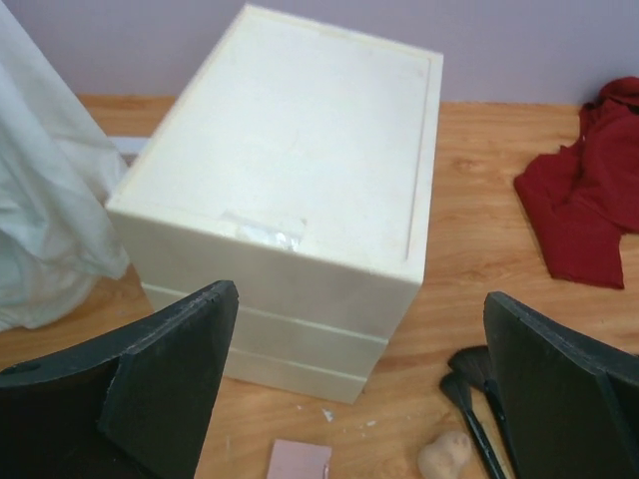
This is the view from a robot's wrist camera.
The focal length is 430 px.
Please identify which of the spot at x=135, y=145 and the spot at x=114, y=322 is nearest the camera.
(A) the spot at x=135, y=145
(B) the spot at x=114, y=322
(B)

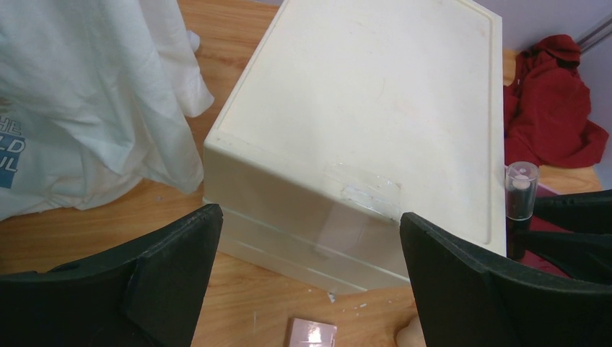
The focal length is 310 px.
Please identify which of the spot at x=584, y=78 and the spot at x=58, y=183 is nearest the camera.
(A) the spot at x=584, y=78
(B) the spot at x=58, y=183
(B)

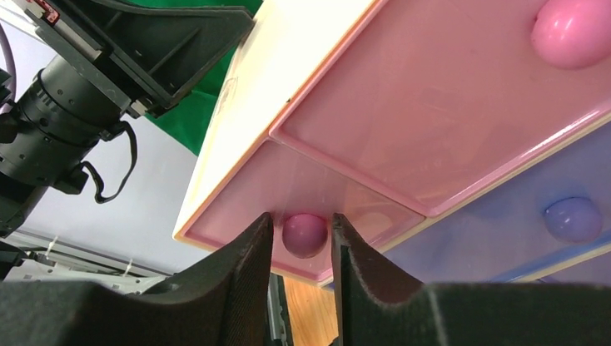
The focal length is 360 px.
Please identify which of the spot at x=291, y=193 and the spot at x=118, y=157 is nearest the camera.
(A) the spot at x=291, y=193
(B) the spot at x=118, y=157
(A)

